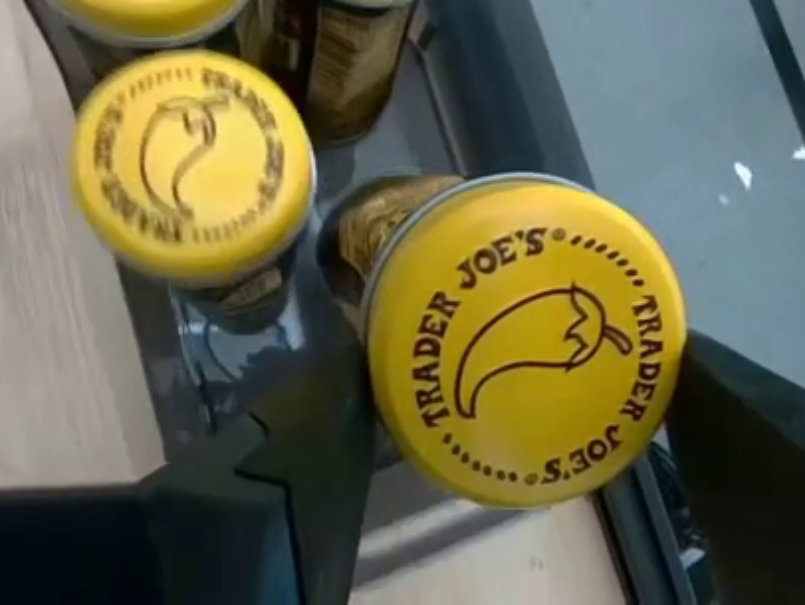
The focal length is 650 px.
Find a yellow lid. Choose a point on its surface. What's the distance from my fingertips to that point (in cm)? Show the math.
Where the fingertips would meet: at (522, 360), depth ≈ 10.9 cm
Yellow lid: at (524, 330), depth ≈ 8.8 cm
Ahead = object depth - fingertip depth = 8.8 - 10.9 = -2.1 cm
Right of the fingertips ≈ -0.2 cm
Down from the fingertips ≈ -0.8 cm
Straight-line distance = √(ahead² + right² + down²) = √((-2.1)² + (-0.2)² + (-0.8)²) = 2.3 cm
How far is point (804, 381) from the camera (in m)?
1.256
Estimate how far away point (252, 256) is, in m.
0.135
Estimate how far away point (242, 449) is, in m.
0.066
